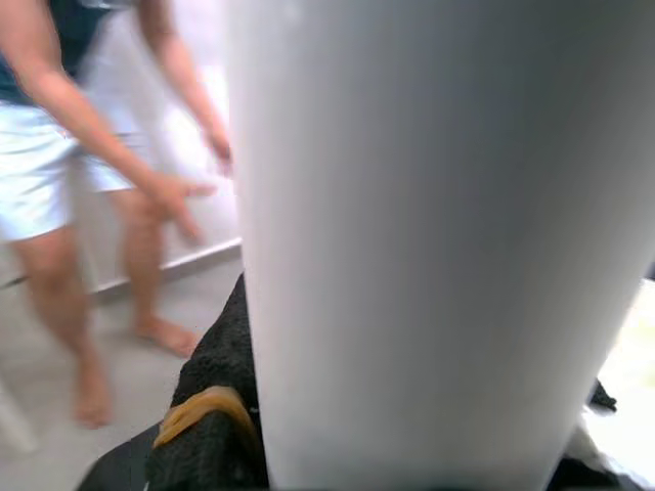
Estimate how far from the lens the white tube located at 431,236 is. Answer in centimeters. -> About 4.6 centimeters
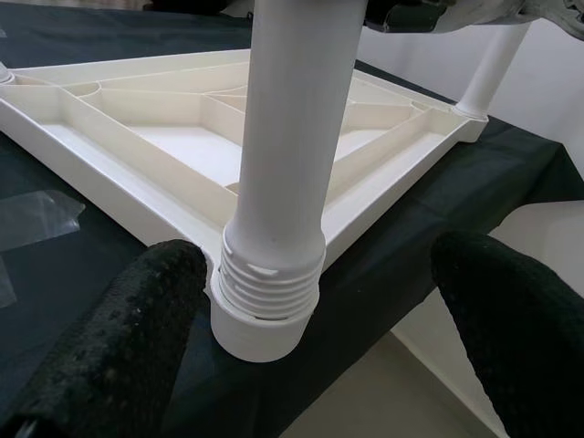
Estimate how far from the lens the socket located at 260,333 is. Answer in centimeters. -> About 16.6 centimeters
